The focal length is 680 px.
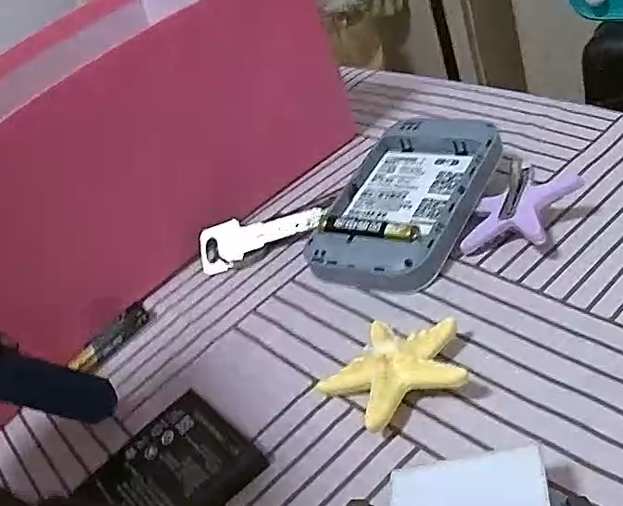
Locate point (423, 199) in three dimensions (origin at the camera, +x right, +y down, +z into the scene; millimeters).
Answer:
(46, -22, 287)

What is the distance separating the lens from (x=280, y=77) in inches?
13.37

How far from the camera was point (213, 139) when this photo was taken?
0.324 metres

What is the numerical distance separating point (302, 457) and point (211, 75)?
7.22 inches

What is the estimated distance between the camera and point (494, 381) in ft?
0.696

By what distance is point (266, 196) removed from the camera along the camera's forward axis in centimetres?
35.4

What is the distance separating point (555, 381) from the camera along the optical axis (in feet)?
0.667

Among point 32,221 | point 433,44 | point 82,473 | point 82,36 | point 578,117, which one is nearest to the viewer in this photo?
point 82,473

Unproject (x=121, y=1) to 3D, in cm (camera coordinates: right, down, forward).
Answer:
(-14.4, -18.4, 47.1)

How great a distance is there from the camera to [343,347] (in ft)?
0.819

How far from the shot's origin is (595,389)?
0.640 ft

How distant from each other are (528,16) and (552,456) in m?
0.982

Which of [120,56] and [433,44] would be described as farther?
[433,44]

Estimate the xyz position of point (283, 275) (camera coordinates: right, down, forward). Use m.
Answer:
(-0.012, 0.010, 0.299)

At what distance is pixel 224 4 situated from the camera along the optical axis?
307 millimetres

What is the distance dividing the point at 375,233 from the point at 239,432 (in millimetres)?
94

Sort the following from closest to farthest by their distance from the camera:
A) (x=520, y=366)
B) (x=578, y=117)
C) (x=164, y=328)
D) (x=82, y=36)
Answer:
(x=520, y=366)
(x=164, y=328)
(x=578, y=117)
(x=82, y=36)

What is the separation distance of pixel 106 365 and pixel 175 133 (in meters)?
0.106

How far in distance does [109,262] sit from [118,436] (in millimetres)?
84

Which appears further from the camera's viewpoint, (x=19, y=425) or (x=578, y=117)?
(x=578, y=117)

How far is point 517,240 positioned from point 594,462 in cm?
11.1

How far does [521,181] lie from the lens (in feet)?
0.898

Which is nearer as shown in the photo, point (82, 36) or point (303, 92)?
point (303, 92)
